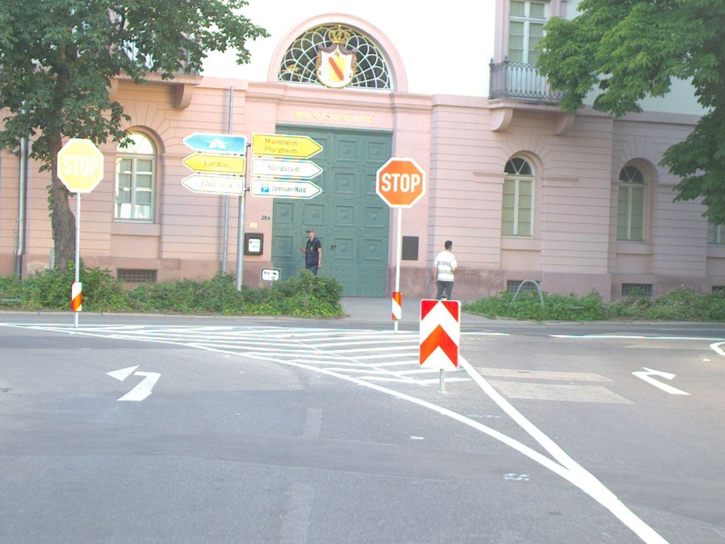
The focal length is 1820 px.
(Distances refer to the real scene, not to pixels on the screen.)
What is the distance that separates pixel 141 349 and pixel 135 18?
15.9m

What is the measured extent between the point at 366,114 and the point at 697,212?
1074 centimetres

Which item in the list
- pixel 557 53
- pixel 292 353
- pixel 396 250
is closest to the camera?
pixel 292 353

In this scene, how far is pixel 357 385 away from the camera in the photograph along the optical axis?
2082 centimetres

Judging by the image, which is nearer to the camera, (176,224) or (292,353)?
(292,353)

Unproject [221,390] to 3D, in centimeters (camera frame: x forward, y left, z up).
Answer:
(2040, 157, -131)

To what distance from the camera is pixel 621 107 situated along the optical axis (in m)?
46.0

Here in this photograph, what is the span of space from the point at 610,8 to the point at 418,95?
18.7 feet

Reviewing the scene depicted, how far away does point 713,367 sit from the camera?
27509mm

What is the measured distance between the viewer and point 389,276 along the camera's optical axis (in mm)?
49306

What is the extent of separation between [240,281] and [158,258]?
14.1 ft

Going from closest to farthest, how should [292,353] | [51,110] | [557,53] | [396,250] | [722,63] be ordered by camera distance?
[292,353]
[51,110]
[722,63]
[557,53]
[396,250]

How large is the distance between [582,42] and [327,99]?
279 inches

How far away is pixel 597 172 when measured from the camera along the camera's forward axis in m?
51.0

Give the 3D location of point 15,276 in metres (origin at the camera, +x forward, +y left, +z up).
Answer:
(41.38, 7.85, -0.10)

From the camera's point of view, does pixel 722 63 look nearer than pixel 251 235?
Yes

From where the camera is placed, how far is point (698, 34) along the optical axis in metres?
43.3

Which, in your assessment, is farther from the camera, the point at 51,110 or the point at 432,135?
the point at 432,135

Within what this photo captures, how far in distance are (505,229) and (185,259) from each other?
9159 mm

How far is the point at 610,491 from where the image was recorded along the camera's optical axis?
12.1 m

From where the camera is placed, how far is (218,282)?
42.6 m

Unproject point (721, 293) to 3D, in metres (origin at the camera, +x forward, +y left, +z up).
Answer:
(47.30, -9.35, -0.56)

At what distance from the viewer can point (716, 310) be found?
45812mm
